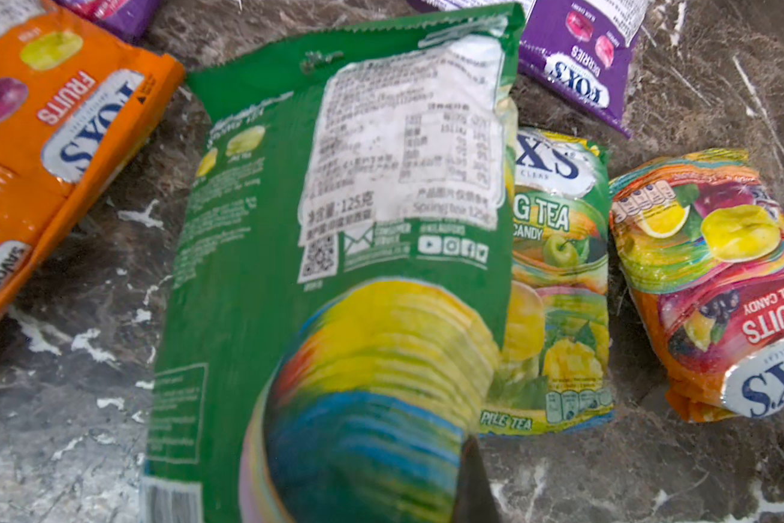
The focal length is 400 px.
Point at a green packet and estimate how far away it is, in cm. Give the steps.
Position in the image: (549, 392)
Opposite edges: (544, 431), (582, 139)
Size in pixels = √((582 - 544)² + (431 - 139)²) = 294 px
Real size ≈ 13.5 cm
Distance from the camera = focal length · real size / size in pixels = 400 · 13.5 / 294 = 18.4 cm
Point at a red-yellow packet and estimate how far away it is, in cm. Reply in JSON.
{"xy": [745, 327], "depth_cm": 21.0}
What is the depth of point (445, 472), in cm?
7.0
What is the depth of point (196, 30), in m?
0.180
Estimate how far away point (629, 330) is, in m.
0.231
